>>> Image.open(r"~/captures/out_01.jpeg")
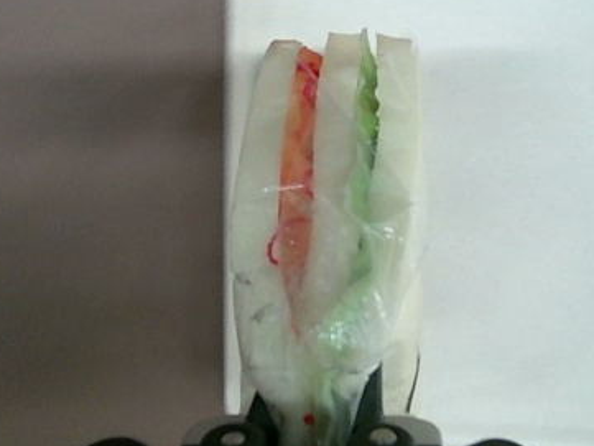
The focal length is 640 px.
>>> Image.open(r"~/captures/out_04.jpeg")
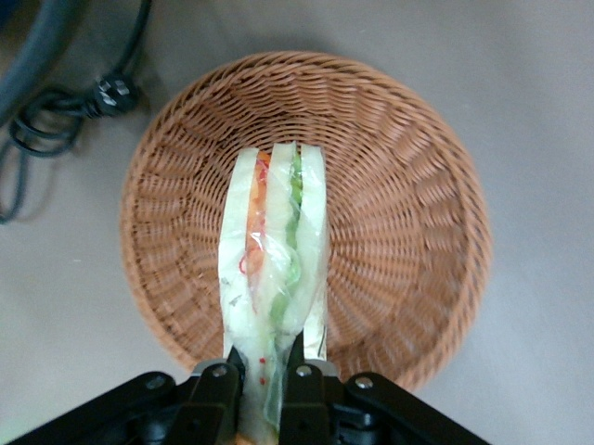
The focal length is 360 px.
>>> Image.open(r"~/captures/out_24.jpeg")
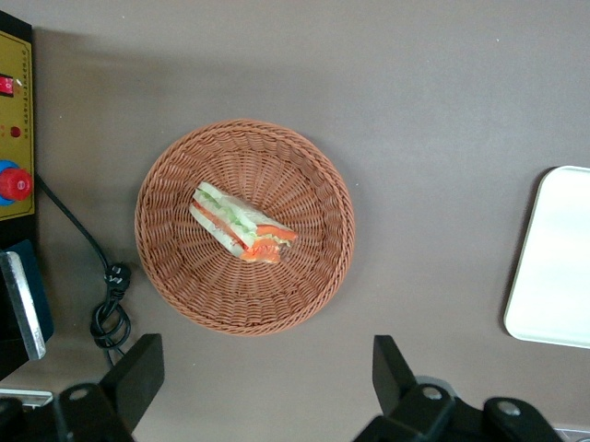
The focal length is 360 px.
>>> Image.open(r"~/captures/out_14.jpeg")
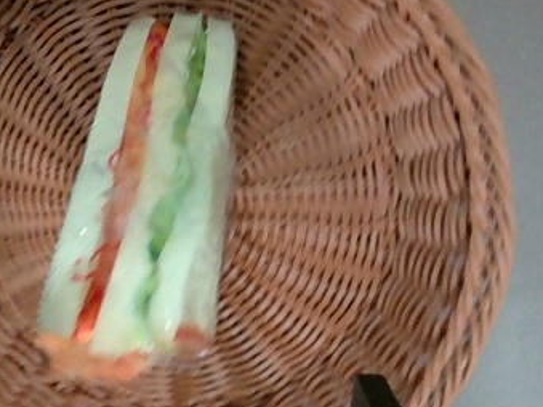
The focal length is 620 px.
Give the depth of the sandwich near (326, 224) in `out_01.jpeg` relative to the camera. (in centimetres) 13.0
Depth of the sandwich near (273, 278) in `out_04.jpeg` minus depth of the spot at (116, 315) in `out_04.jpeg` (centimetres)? -25.5
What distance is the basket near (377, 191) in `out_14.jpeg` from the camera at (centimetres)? 28.2
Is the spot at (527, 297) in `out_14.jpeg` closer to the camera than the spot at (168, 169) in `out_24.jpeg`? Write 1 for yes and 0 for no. 1
